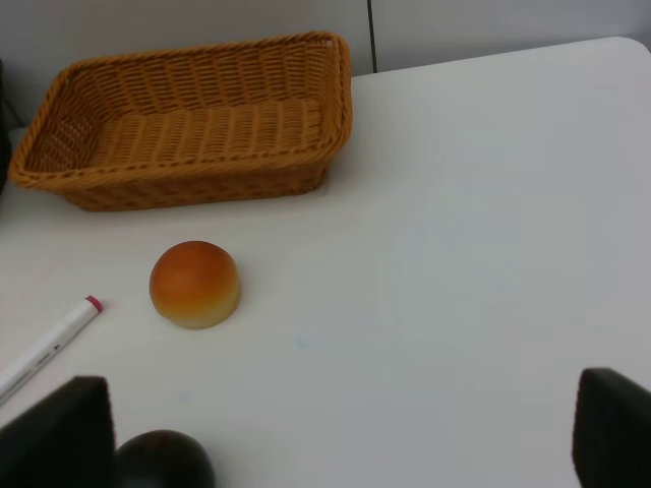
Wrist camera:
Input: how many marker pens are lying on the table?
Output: just one
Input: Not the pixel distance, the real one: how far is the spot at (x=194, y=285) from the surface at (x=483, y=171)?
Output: Around 26.5 cm.
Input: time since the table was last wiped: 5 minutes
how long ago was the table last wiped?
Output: 5 minutes ago
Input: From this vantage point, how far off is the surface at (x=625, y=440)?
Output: Around 10.1 cm.
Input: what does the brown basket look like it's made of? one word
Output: wicker
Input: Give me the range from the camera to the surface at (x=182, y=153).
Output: Around 60.9 cm.
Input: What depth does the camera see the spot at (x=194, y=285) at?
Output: Around 43.6 cm.
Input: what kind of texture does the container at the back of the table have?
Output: a woven texture
